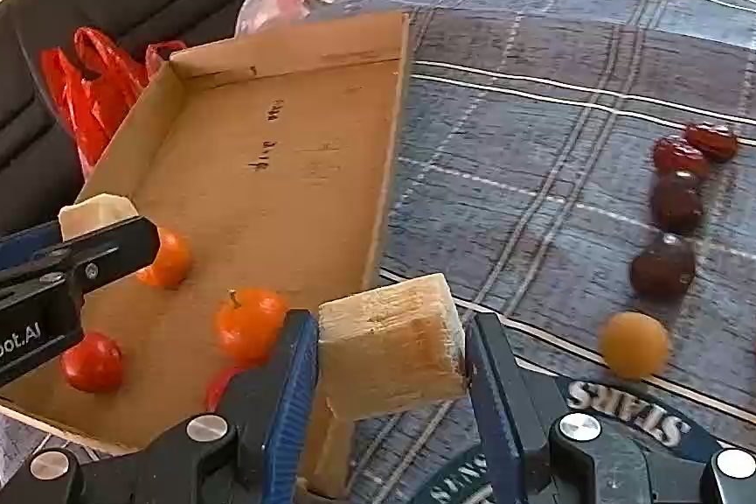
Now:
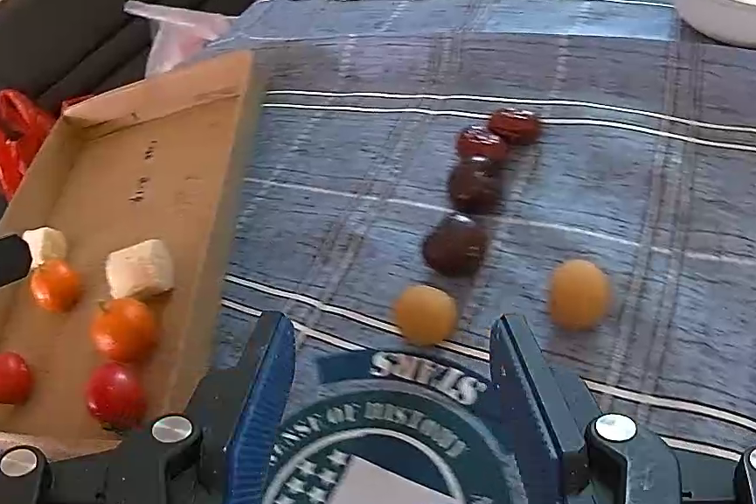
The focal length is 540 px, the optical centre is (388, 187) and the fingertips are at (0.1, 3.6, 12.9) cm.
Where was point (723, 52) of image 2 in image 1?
out of view
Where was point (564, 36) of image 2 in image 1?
[747, 49]
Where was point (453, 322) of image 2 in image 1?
[662, 355]
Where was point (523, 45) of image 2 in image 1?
[706, 53]
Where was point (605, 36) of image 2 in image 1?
out of view
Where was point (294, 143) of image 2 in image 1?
[456, 124]
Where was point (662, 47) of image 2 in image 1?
out of view
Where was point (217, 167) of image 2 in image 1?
[361, 139]
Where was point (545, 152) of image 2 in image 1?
[739, 174]
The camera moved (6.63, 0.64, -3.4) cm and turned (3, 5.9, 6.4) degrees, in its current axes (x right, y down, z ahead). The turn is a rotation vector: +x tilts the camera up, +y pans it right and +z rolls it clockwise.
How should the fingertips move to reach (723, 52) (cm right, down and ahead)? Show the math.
Match in image 1: out of view, so can't triangulate
Estimated depth ≈ 26.6 cm
Right of the camera ≈ 19.7 cm
Down from the camera ≈ -8.0 cm
Offset = (right, down, depth) − fingertips = (19.7, -8.0, 26.6) − (0.1, 3.6, 12.9) = (19.6, -11.6, 13.7) cm
Between the fingers? no
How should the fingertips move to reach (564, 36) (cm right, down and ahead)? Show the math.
Match in image 1: (747, 49)
Lens distortion: too large to triangulate
Estimated depth ≈ 31.5 cm
Right of the camera ≈ 11.0 cm
Down from the camera ≈ -9.4 cm
Offset = (right, down, depth) − fingertips = (11.0, -9.4, 31.5) − (0.1, 3.6, 12.9) = (10.9, -13.0, 18.6) cm
Between the fingers? no
